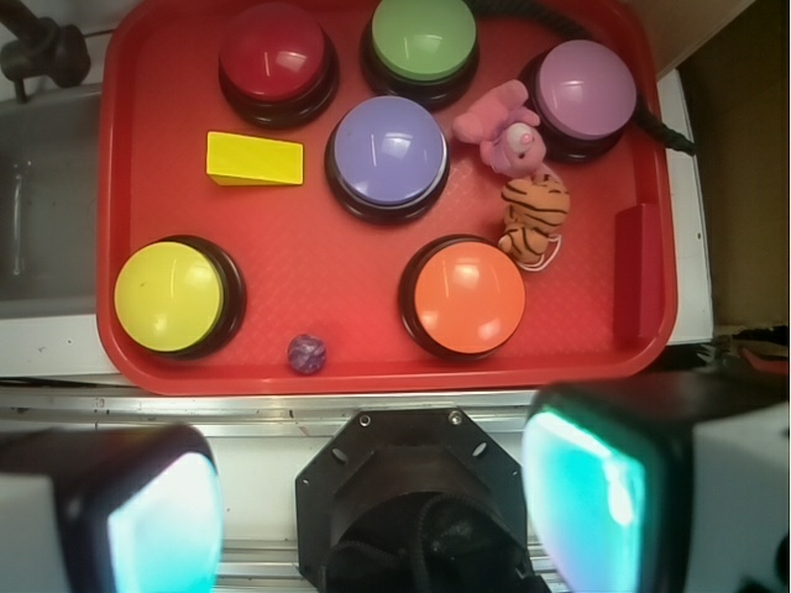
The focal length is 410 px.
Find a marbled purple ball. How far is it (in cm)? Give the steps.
Position in the image: (307, 353)
Edges: (302, 375), (310, 335)
Size in the image = √((310 − 302)² + (375 − 335)²) = 41 px
True size ≈ 2.6 cm
Depth = focal length × true size / size in the image = 410 × 2.6 / 41 = 26.0 cm
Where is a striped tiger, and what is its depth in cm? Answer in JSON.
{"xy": [535, 213], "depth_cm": 25.4}
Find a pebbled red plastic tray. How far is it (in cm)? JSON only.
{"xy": [161, 198], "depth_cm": 28.6}
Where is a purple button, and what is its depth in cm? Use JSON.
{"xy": [391, 151], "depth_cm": 25.9}
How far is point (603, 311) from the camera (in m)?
0.29
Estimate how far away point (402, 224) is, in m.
0.29
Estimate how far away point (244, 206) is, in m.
0.29
